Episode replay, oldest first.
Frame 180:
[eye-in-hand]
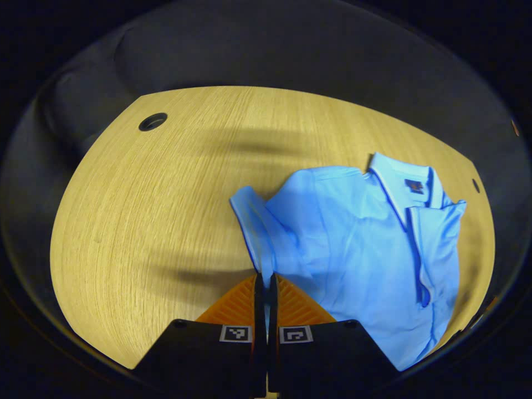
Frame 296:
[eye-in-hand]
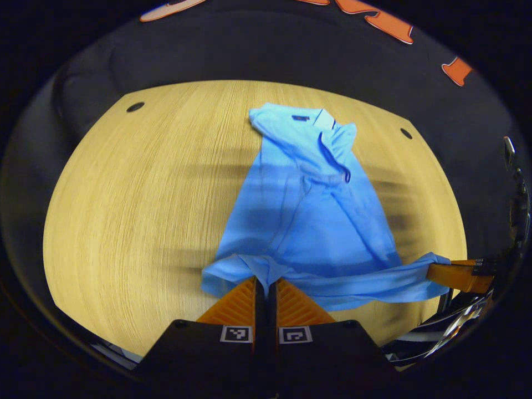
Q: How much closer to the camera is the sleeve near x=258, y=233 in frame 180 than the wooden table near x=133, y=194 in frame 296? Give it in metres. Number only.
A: 0.067
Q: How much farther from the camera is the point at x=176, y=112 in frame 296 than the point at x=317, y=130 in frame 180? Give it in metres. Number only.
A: 0.074
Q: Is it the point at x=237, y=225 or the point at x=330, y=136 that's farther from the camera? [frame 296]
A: point at x=330, y=136
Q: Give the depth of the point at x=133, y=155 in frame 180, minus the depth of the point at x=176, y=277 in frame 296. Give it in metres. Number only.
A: 0.040
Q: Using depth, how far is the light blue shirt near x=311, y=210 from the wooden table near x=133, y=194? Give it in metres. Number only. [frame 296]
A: 0.282
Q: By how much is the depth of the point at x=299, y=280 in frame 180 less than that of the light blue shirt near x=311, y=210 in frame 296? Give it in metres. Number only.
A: 0.105
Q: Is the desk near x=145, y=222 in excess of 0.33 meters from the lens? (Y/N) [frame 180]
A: N
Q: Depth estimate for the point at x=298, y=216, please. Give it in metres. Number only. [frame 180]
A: 0.169
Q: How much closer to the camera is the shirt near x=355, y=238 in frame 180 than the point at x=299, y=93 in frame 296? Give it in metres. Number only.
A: 0.264
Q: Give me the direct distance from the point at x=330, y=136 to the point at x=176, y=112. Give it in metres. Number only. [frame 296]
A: 0.356
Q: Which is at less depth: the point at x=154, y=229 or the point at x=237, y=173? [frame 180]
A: point at x=154, y=229
